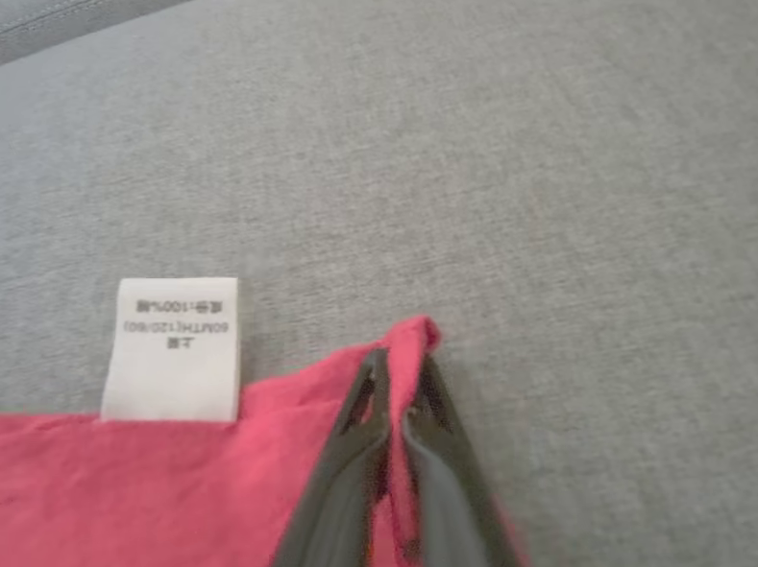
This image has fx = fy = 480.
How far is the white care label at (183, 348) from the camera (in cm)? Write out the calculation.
Actual span ≈ 3.0 cm
Endpoints: (113, 348), (238, 349)
Span in pixels = √((238 − 113)² + (349 − 348)²) = 125 px
Distance from the camera = focal length × actual span / span in pixels = 480 × 3.0 / 125 = 11.5 cm
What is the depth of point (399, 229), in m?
0.130
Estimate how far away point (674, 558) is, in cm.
8.6
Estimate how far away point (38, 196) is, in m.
0.159
